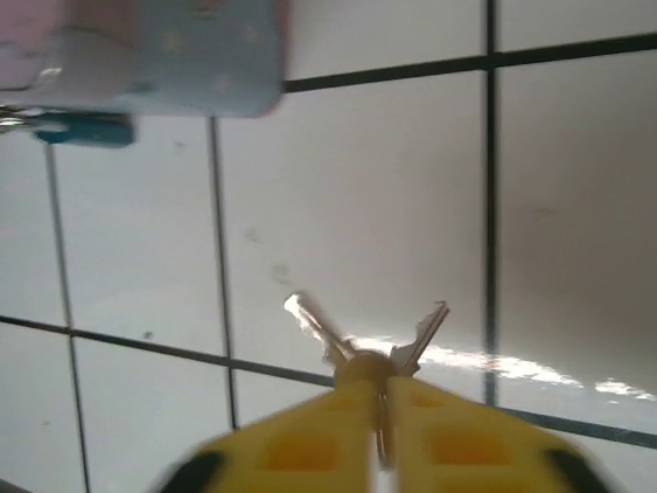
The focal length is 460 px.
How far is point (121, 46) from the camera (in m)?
0.10
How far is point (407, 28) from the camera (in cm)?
13.3
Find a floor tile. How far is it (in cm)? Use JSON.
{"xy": [623, 332], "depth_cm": 11.8}
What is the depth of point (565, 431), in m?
0.13
